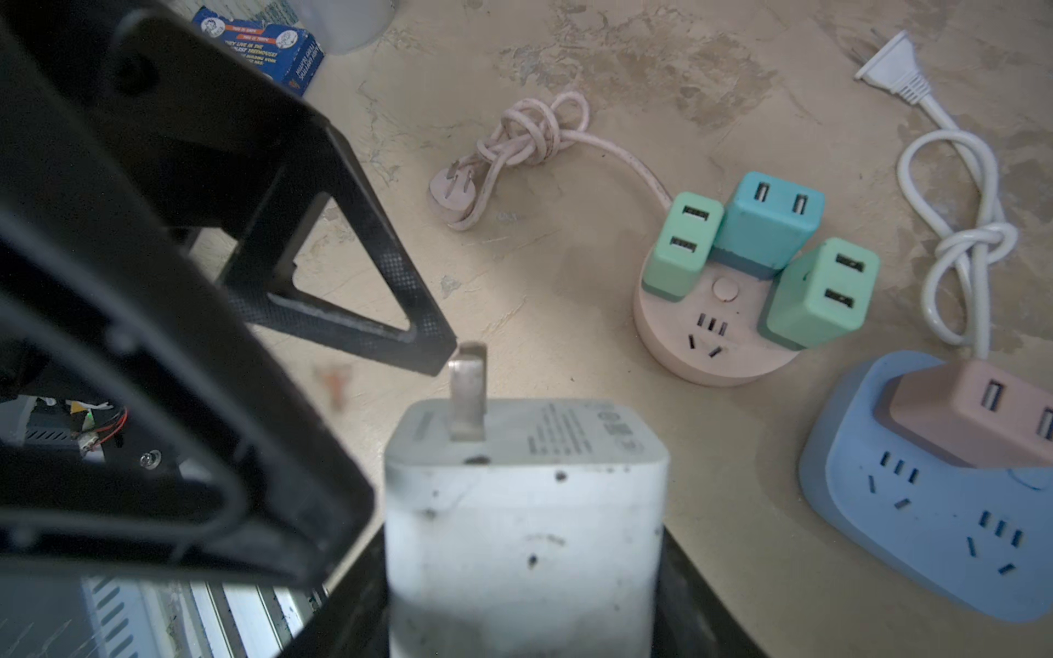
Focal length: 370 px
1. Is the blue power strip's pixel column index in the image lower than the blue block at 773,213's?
no
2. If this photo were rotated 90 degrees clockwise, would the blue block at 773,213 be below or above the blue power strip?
above
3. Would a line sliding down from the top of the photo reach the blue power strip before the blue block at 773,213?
no
